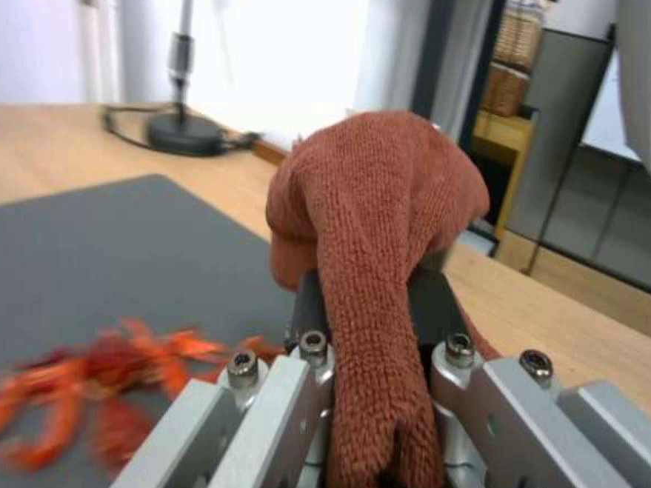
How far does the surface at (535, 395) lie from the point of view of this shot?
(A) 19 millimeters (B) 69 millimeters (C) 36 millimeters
(B) 69 millimeters
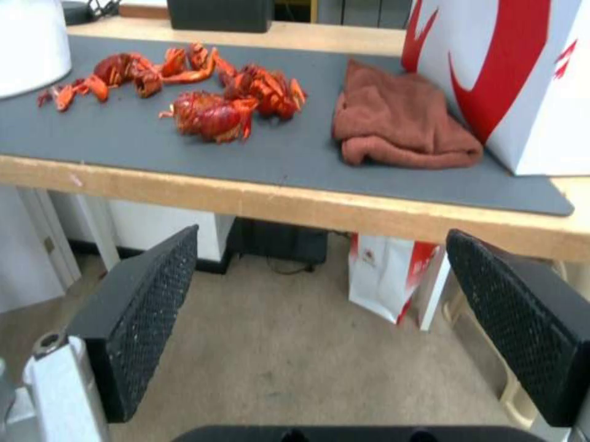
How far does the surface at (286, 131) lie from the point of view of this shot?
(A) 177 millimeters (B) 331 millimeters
(B) 331 millimeters
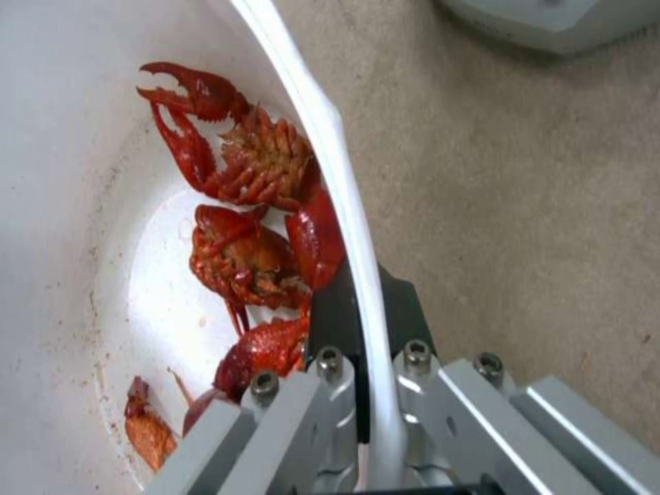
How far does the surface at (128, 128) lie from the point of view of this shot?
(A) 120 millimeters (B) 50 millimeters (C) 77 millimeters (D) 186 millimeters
(D) 186 millimeters
